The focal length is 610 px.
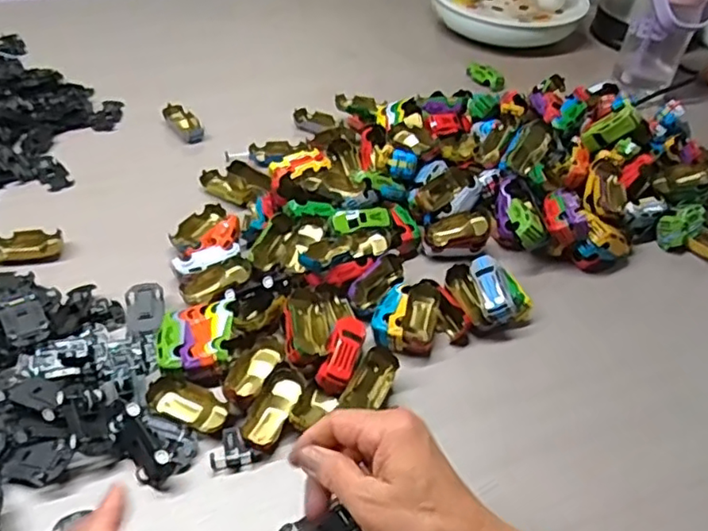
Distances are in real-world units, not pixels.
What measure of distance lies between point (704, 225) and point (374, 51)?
580 mm

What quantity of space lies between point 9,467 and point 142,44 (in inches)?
29.24

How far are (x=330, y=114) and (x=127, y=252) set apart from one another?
0.320 meters

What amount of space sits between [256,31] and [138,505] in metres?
0.797

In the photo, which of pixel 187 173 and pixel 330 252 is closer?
pixel 330 252

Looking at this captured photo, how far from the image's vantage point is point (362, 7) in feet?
3.263

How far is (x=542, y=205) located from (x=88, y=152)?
0.509m

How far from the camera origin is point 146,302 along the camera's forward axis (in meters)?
0.531

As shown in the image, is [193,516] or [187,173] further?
[187,173]

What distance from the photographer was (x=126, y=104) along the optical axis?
2.562 ft

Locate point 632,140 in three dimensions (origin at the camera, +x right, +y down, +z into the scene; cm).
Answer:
(30.2, -13.5, 65.2)

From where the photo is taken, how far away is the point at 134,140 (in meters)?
0.730

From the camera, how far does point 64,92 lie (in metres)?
0.789

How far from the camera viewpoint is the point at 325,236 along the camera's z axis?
23.44 inches

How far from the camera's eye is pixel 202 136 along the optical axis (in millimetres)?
736

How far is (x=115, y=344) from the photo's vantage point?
1.613 feet

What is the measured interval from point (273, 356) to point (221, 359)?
0.152ft

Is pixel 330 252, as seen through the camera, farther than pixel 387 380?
Yes

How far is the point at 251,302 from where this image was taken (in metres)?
0.533

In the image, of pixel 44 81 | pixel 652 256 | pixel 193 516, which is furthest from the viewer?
pixel 44 81

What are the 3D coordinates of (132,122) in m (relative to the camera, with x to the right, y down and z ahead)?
(-0.272, -0.176, 0.758)

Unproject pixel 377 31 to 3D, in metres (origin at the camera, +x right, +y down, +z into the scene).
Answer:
(0.039, -0.384, 0.999)

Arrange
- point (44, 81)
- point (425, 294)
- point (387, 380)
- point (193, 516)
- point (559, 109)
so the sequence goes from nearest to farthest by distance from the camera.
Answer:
point (193, 516) < point (387, 380) < point (425, 294) < point (559, 109) < point (44, 81)
